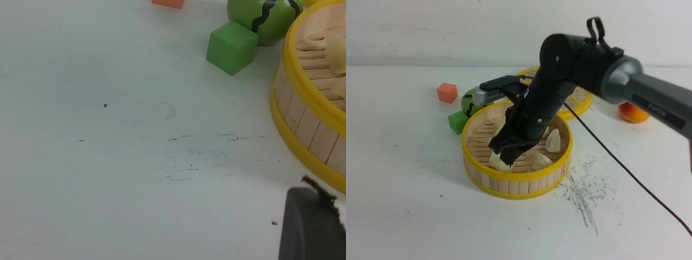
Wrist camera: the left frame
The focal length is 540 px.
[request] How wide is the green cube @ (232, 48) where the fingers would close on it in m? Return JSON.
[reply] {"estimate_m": 0.052}
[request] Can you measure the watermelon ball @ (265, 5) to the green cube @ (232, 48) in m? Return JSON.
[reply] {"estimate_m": 0.055}
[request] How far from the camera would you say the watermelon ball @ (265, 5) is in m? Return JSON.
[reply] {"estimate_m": 0.522}
